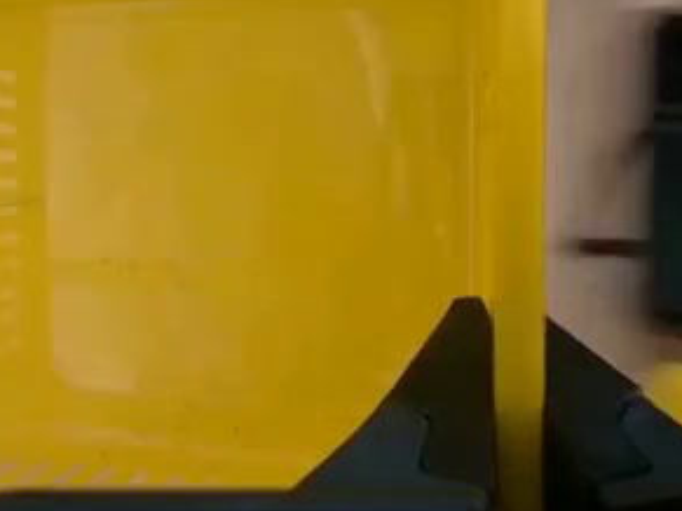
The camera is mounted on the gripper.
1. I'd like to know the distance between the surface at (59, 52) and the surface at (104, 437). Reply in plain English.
Measured point to point, the surface at (59, 52) and the surface at (104, 437) are 10.2 cm apart.
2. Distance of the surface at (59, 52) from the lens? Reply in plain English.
The z-distance from the camera to the surface at (59, 52) is 20.8 cm.
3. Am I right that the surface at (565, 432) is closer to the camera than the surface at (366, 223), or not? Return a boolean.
true
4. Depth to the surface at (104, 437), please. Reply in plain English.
From the lens, the surface at (104, 437) is about 20.8 cm away.
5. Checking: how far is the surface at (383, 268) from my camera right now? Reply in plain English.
The surface at (383, 268) has a depth from the camera of 18.3 cm.
